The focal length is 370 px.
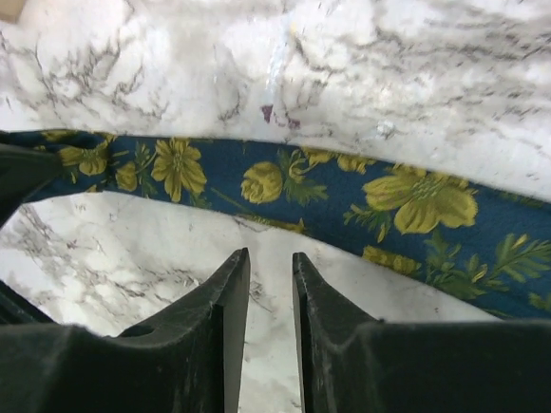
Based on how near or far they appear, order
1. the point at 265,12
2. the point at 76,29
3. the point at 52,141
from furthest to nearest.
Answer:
1. the point at 76,29
2. the point at 52,141
3. the point at 265,12

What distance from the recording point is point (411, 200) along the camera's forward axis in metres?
0.158

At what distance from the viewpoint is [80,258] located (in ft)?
0.947

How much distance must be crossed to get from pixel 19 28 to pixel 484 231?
13.97 inches

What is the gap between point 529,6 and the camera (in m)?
0.134

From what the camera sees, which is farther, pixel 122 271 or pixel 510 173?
pixel 122 271

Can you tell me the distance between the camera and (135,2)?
0.232 m

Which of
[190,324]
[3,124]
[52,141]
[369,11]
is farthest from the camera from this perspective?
[3,124]

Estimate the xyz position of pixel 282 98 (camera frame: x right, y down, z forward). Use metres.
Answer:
(0.004, -0.054, 0.188)

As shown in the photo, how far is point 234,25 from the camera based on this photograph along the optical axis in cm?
19.8

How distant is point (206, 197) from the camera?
0.207m

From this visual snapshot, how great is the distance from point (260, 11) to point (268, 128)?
59mm

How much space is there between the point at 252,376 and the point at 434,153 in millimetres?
158

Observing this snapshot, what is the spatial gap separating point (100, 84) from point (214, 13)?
0.338 ft

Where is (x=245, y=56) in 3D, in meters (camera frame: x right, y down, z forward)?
(-0.016, -0.079, 0.196)

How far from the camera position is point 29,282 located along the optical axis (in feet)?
1.082

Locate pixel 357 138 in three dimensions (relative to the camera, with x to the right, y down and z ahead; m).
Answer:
(0.038, -0.031, 0.171)

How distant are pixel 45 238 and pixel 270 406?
23.0 cm

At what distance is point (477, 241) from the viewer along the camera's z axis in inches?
5.73

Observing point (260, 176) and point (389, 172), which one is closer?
point (389, 172)

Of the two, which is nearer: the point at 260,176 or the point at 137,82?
the point at 260,176

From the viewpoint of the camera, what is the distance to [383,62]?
0.531 feet

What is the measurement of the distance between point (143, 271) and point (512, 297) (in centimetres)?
21.3
